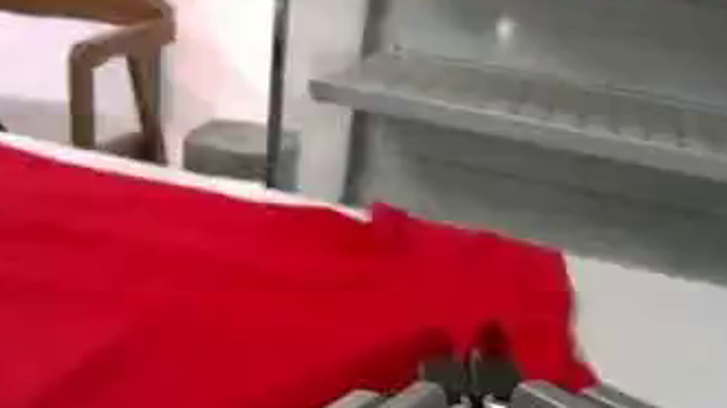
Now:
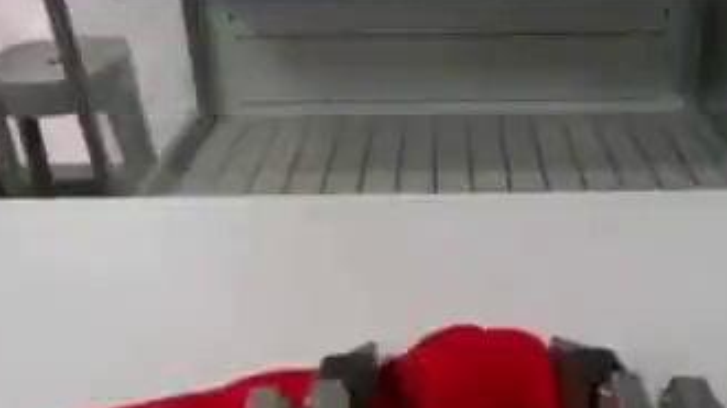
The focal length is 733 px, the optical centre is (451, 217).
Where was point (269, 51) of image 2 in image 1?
[409, 167]
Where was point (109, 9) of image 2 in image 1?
[307, 109]
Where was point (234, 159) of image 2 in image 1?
hidden
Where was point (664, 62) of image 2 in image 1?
out of view
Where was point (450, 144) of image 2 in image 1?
hidden
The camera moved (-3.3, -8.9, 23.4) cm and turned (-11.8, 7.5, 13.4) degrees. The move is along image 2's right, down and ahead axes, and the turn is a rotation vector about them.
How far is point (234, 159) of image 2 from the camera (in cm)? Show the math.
Match in image 1: hidden, so can't triangulate
Depth by eye: about 127.6 cm
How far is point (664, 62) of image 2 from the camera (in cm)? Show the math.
Match in image 1: out of view, so can't triangulate
Depth by eye: about 132.6 cm
